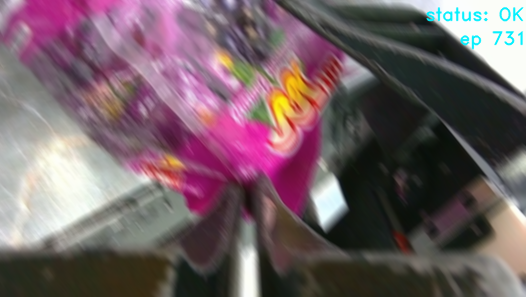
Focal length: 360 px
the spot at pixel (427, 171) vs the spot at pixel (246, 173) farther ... The spot at pixel (427, 171)
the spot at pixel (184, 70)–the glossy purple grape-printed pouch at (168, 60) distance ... 0.7 centimeters
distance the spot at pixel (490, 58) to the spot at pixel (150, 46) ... 68.2 centimeters
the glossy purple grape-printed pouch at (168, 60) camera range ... 12.6 centimeters
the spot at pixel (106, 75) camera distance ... 12.1 centimeters
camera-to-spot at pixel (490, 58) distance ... 63.3 centimeters
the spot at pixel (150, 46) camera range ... 12.3 centimeters
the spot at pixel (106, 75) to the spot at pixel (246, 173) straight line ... 6.0 centimeters
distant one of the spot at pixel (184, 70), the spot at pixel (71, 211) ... The spot at pixel (71, 211)
